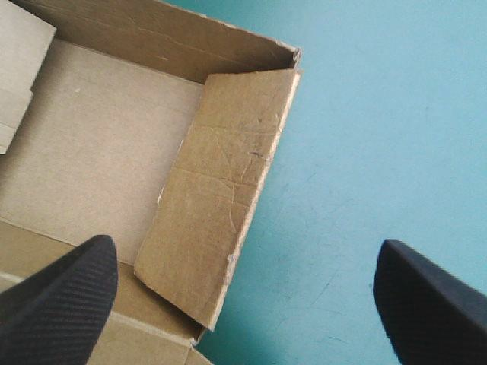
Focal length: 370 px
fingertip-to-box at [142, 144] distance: 8.9 in.
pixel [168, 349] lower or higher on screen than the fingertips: Lower.
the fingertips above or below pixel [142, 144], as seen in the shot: Below.
